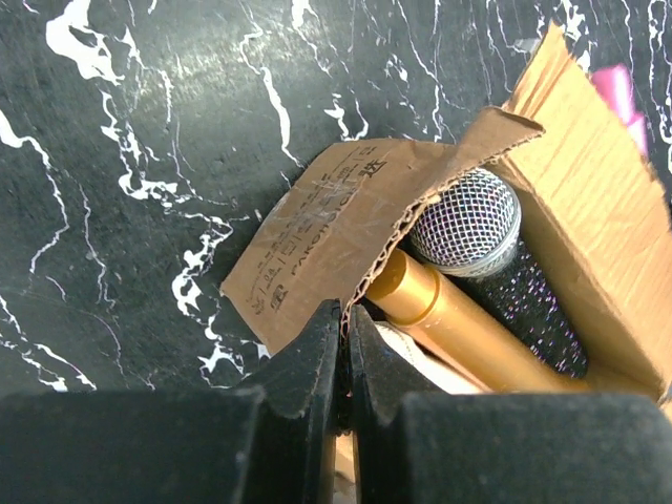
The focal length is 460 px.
how much farther the spot at <182, 48> is than the spot at <455, 319>:
5.4 cm
the spot at <152, 307> distance from lens:
28.6 cm
the spot at <591, 302> depth estimate:
24.0 cm
sensor-to-spot at <32, 238> distance:
25.3 cm
